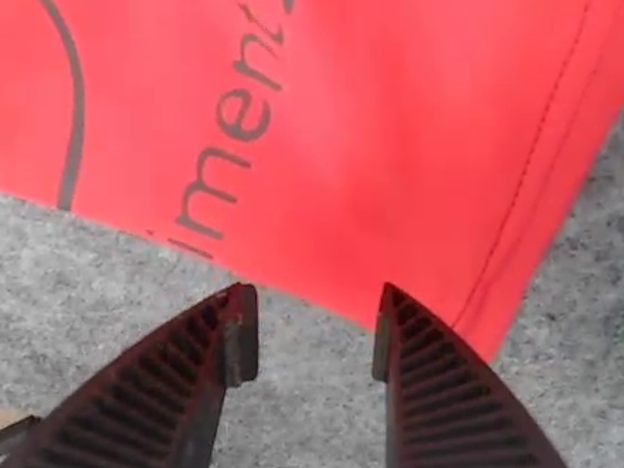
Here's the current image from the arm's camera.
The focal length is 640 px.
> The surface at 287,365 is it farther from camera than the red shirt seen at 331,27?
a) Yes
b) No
a
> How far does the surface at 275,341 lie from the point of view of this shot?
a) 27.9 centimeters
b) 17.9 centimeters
b
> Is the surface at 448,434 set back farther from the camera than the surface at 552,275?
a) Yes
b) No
b
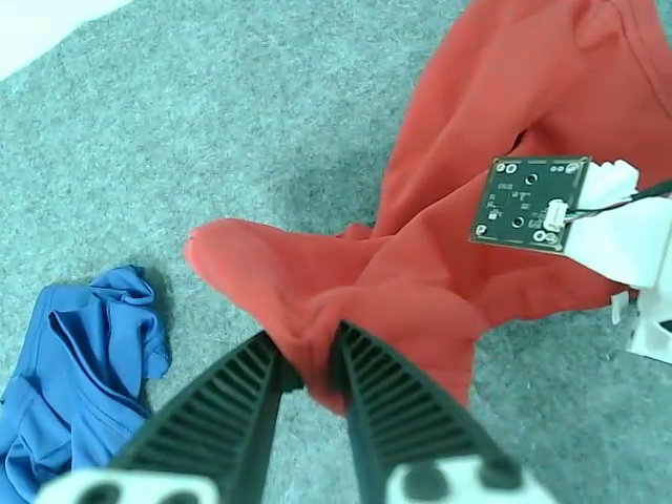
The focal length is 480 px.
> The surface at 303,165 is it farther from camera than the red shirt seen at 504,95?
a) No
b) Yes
b
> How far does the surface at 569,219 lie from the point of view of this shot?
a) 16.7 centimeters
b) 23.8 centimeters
a
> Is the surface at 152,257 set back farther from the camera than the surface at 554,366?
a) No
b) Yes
b
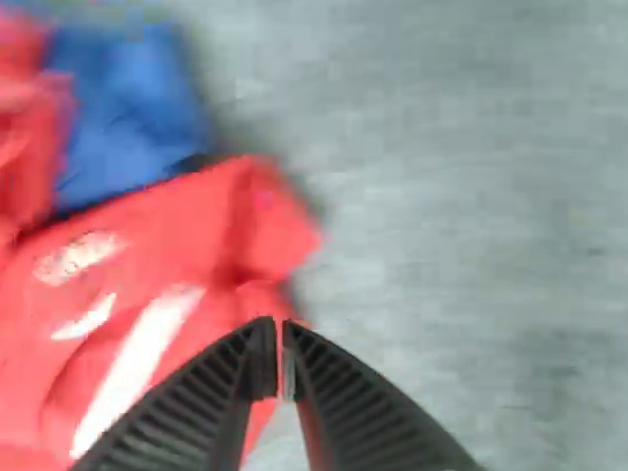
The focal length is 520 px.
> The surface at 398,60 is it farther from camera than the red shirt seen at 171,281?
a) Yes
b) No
b
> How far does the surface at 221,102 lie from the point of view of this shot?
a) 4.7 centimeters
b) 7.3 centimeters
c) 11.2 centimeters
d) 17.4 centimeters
d
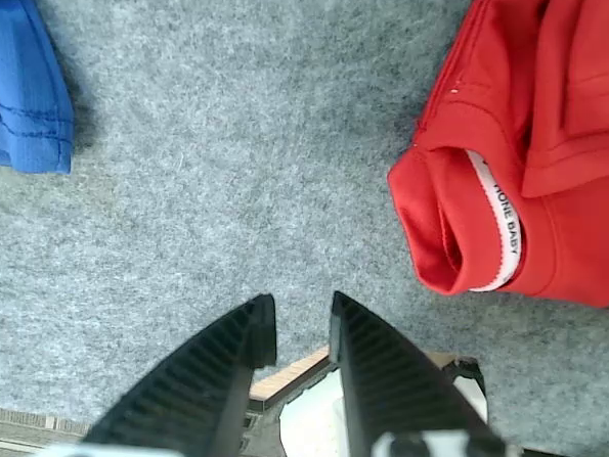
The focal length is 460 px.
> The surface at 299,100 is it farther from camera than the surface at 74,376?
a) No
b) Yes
a
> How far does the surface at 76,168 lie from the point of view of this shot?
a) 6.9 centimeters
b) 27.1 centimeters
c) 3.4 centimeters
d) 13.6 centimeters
d
